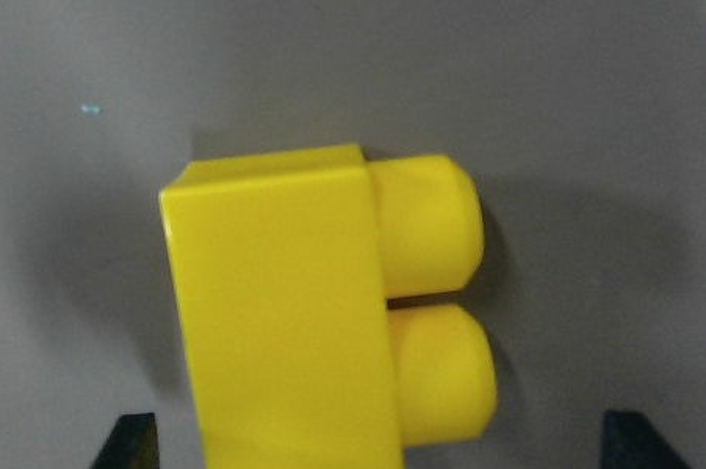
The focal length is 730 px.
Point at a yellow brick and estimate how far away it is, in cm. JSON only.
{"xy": [307, 322], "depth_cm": 13.3}
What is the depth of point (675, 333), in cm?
16.4
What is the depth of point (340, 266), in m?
0.132
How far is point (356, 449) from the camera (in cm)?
13.7
